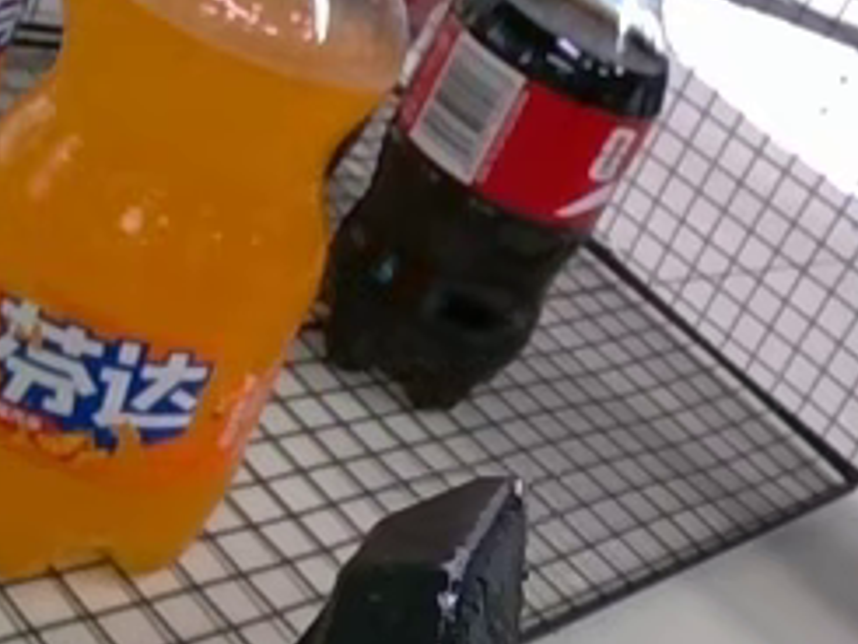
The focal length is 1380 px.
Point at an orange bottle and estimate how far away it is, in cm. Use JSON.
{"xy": [141, 253], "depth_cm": 22.4}
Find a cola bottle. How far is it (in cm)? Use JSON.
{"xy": [516, 148], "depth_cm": 33.2}
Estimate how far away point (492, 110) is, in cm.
33.0
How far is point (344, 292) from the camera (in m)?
0.36
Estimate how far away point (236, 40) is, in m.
0.21
